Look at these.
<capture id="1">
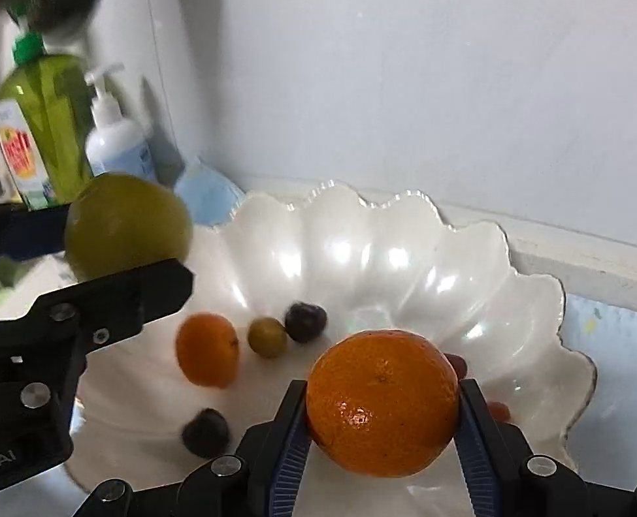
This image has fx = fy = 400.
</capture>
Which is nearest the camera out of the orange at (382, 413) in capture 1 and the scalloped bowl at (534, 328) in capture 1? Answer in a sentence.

The orange is closer to the camera.

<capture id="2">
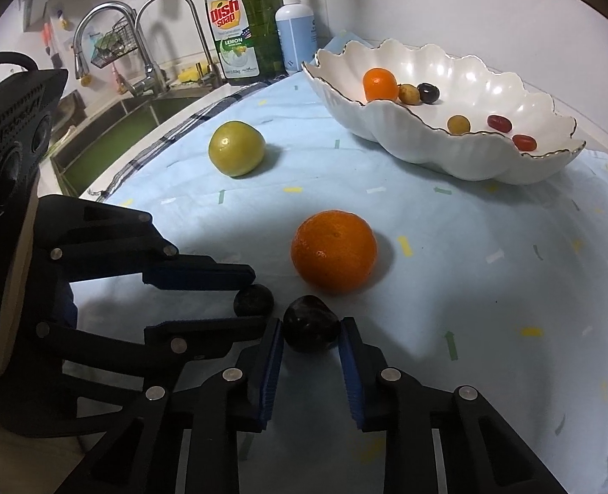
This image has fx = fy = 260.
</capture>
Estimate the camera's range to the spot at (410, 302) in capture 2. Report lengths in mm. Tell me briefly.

Approximately 130 millimeters.

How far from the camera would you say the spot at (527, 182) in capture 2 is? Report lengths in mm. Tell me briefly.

135 millimeters from the camera.

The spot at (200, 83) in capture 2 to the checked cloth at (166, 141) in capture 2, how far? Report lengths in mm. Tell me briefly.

About 326 millimeters apart.

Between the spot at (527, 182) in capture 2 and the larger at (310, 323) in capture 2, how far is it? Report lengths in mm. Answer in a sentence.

The distance is about 182 millimeters.

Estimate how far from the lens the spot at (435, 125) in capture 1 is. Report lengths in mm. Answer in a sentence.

It's roughly 256 millimeters from the lens.

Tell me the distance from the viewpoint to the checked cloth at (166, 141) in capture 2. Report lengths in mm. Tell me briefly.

Looks like 288 millimeters.

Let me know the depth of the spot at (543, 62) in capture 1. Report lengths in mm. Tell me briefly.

Estimated at 195 millimeters.

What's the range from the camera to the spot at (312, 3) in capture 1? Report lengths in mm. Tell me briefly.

Estimated at 236 millimeters.

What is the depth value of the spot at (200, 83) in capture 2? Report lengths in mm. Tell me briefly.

492 millimeters, roughly.

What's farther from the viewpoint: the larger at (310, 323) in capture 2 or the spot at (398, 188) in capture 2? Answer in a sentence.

My answer is the spot at (398, 188) in capture 2.

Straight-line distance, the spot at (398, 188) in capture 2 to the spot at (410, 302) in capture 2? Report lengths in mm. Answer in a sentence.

My estimate is 89 millimeters.

